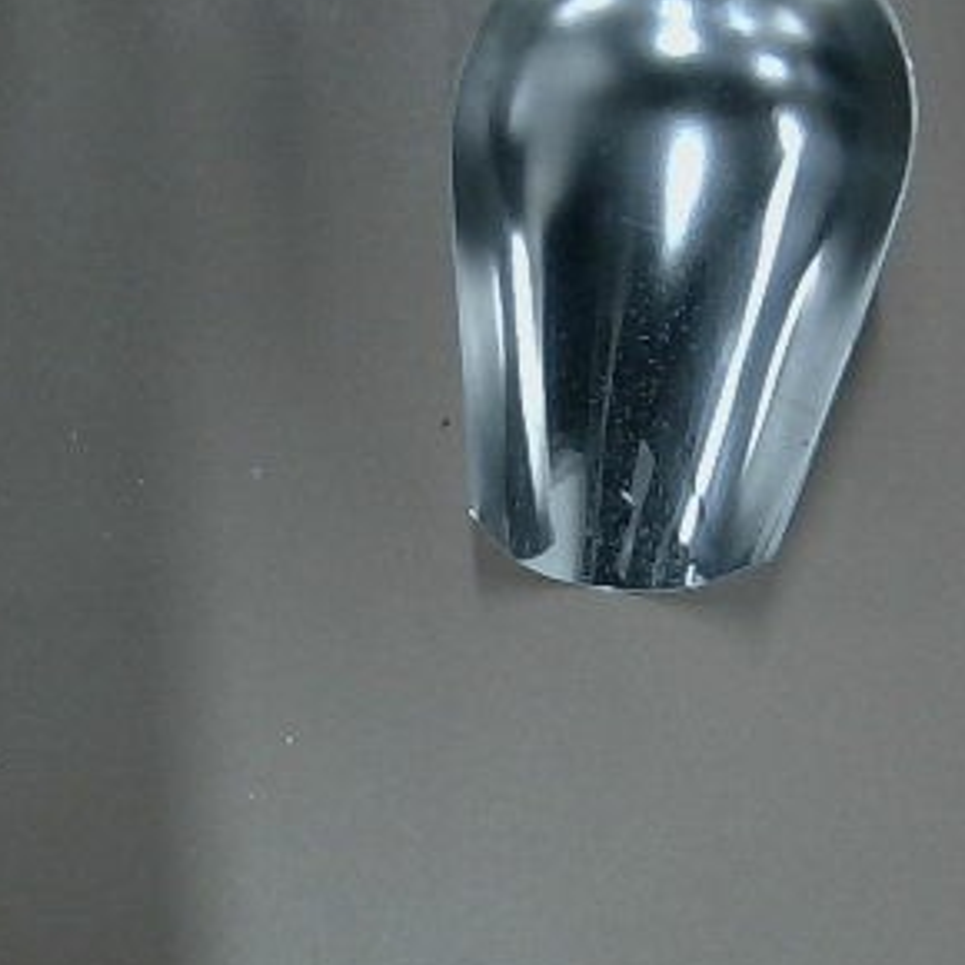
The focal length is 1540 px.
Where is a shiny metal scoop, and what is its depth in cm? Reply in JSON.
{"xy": [687, 78], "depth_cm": 31.6}
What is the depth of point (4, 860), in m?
0.365
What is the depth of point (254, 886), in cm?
36.6
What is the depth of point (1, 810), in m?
0.365
